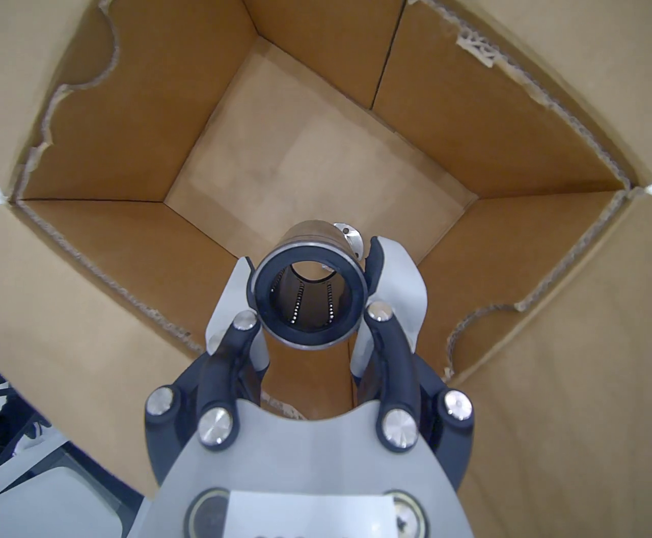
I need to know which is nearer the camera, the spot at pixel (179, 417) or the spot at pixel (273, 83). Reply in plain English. The spot at pixel (179, 417), it seems.
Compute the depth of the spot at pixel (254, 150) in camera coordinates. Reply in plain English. Its depth is about 10.6 inches.
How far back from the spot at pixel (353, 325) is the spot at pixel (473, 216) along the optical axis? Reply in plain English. 5.3 inches.
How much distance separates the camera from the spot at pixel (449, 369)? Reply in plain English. Its depth is about 5.6 inches.
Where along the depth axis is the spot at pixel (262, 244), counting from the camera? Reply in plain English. Somewhere near 11.4 inches.
